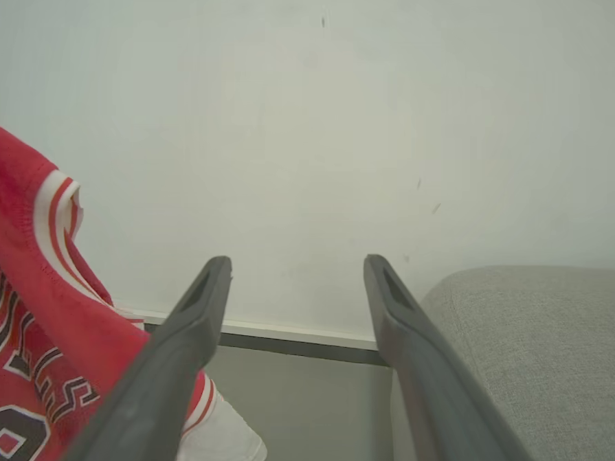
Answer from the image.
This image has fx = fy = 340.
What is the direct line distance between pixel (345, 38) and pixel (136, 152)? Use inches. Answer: 14.5
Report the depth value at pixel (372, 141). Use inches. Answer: 19.0
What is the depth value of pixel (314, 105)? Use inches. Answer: 18.9
